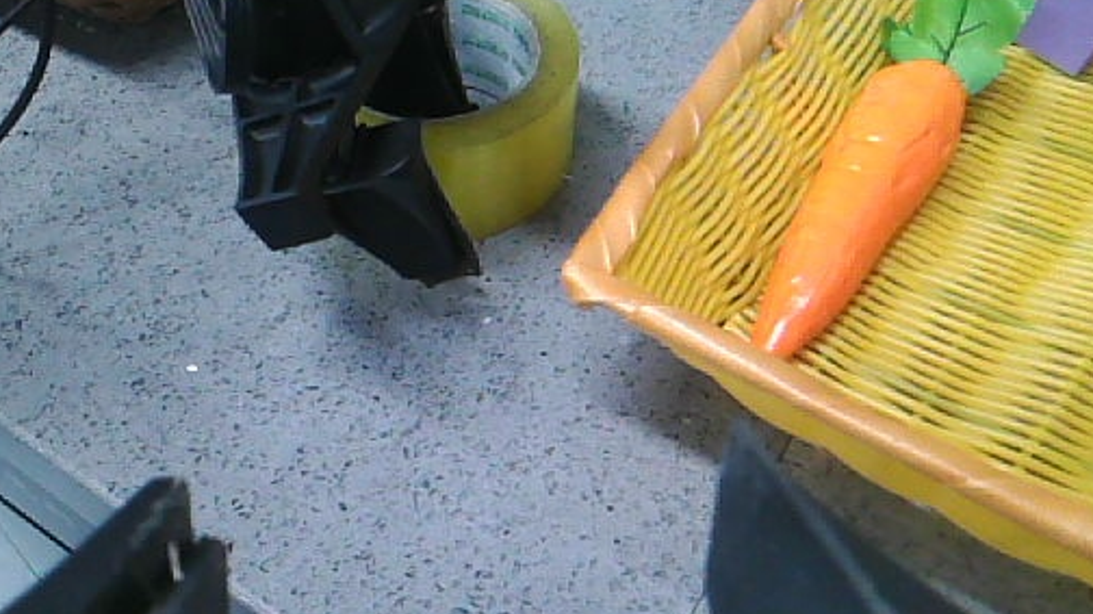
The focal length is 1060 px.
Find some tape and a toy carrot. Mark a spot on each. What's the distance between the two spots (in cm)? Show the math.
Tape: at (499, 159), depth ≈ 37.0 cm
Toy carrot: at (894, 139), depth ≈ 36.3 cm
Gap across the image ≈ 13.3 cm
Depth gap = 37.0 − 36.3 = 0.7 cm
Distance = √(gap across the image² + depth gap²) = √(13.3² + 0.7²) = 13.3 cm
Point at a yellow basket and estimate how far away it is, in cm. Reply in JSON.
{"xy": [972, 382], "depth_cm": 34.0}
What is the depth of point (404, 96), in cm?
37.0
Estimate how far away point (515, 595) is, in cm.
30.7
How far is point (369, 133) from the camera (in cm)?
31.5
